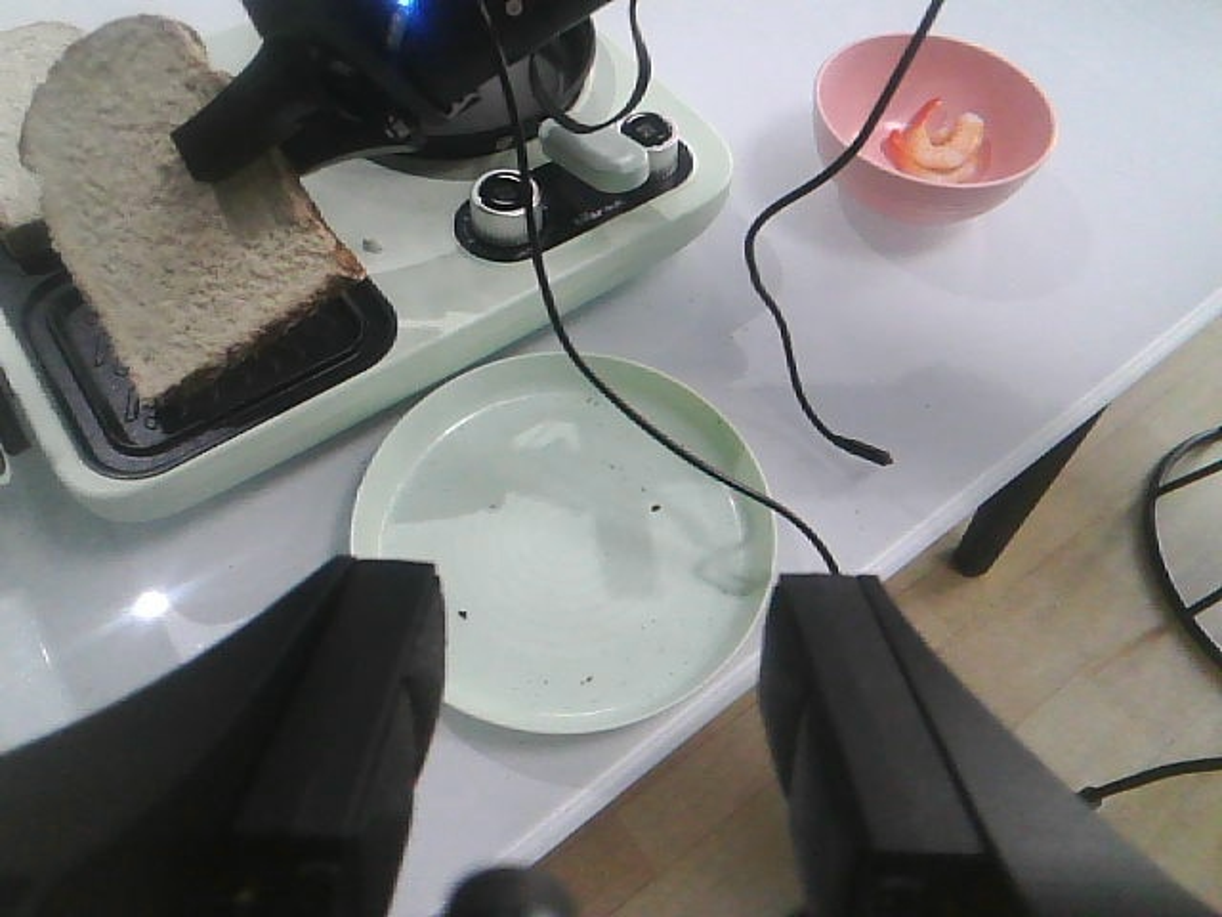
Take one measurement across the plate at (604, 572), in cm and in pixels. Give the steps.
Physical size: about 17.9 cm
Opposite edges: (385, 438), (706, 682)
Apparent size = sqrt((706 - 385)^2 + (682 - 438)^2) = 403 px
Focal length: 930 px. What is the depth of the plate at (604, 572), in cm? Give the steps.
Distance = focal length * physical size / apparent size = 930 * 17.9 / 403 = 41.3 cm
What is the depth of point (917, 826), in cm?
7.4
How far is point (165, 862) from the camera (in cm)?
6.6
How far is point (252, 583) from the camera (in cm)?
40.9
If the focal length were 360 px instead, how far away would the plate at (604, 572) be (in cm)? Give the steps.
Distance = focal length * physical size / apparent size = 360 * 17.9 / 403 = 16.0 cm
